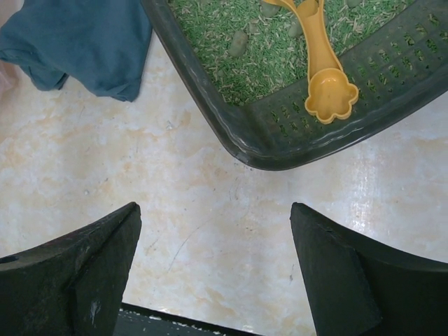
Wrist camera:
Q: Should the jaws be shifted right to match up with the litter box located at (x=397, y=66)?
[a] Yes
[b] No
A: a
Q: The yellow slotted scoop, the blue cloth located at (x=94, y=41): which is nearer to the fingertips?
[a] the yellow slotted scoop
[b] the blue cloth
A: a
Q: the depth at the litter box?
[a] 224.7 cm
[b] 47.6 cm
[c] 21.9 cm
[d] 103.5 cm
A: c
